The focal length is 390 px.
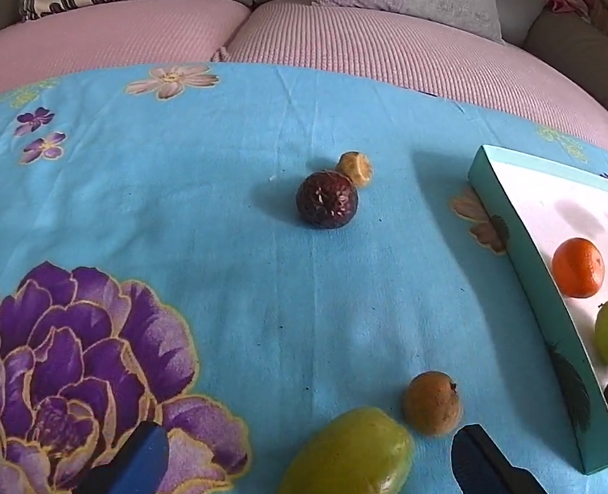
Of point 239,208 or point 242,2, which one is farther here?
point 242,2

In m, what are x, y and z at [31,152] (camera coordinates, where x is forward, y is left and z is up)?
(0.245, 0.210, 0.084)

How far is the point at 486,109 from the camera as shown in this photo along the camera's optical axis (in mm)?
395

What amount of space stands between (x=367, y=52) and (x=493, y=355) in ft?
1.406

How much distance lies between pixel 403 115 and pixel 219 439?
12.10 inches

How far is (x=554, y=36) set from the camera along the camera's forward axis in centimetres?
75.1

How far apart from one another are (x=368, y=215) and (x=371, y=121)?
12.3cm

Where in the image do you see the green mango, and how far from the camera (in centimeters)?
(346, 471), 10.5 centimeters

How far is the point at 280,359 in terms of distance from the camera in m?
0.159

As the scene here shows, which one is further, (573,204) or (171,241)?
(573,204)

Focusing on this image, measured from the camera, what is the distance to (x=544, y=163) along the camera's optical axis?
273mm

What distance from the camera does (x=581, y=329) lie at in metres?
0.191

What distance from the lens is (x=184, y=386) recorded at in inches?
5.68

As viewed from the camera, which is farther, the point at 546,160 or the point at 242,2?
the point at 242,2

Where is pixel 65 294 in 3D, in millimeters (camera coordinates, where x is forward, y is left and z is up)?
(165, 118, -19)

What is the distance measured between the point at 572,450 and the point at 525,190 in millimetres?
212

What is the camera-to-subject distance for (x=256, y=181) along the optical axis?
243 mm

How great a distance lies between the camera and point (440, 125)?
0.338m
